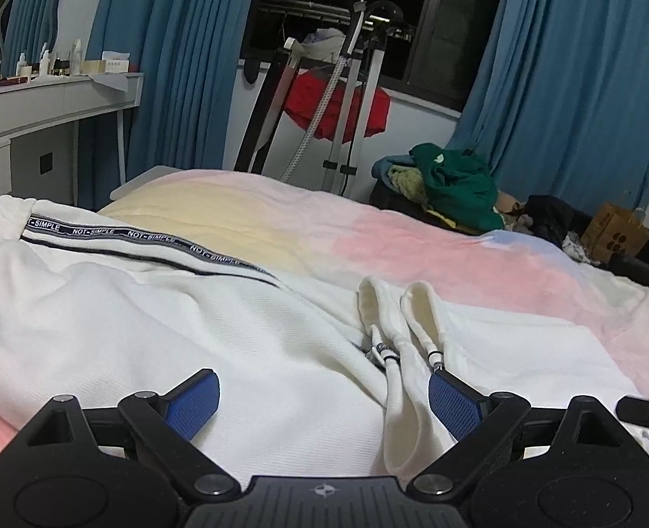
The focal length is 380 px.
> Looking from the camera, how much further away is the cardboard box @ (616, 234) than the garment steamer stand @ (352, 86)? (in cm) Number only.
36
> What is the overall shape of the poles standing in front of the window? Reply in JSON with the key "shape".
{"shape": "long and straight"}
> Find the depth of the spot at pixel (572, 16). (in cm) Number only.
134
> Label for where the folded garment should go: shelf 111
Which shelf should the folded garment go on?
It should go on shelf 111.
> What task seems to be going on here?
A white garment spread out on a bed seems to be getting folded or arranged.
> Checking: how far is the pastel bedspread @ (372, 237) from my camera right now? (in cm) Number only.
53
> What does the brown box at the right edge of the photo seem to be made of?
Cardboard
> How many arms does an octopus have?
An octopus has eight arms.
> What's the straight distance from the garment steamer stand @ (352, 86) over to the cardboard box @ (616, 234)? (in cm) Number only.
160
